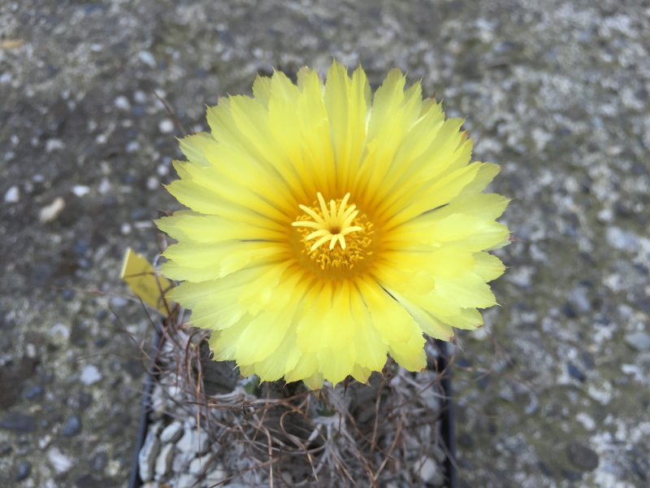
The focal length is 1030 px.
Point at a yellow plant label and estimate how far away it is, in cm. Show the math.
Position in the image: (145, 280)
Opposite edges: (124, 253), (166, 313)
Size in pixels = √((166 - 124)² + (313 - 253)²) = 73 px
Physical size ≈ 1.8 cm
Distance from the camera = focal length · physical size / size in pixels = 1030 · 1.8 / 73 = 25.4 cm
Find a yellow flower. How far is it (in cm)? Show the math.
Position in the image: (331, 228)
Opposite edges: (162, 230), (504, 208)
Size in pixels = √((504 - 162)² + (230 - 208)²) = 343 px
Physical size ≈ 6.8 cm
Distance from the camera = focal length · physical size / size in pixels = 1030 · 6.8 / 343 = 20.4 cm
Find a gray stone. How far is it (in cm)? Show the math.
Position in the image: (148, 456)
Opposite edges: (144, 481), (153, 433)
Size in pixels = √((153 - 144)² + (481 - 433)²) = 49 px
Physical size ≈ 1.3 cm
Distance from the camera = focal length · physical size / size in pixels = 1030 · 1.3 / 49 = 27.3 cm
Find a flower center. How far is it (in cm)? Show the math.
Position in the image: (334, 236)
Opposite edges: (300, 208), (367, 263)
Size in pixels = √((367 - 300)² + (263 - 208)²) = 87 px
Physical size ≈ 1.9 cm
Distance from the camera = focal length · physical size / size in pixels = 1030 · 1.9 / 87 = 22.5 cm
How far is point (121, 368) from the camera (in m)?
0.328
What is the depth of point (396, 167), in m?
0.215
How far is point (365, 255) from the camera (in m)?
0.222
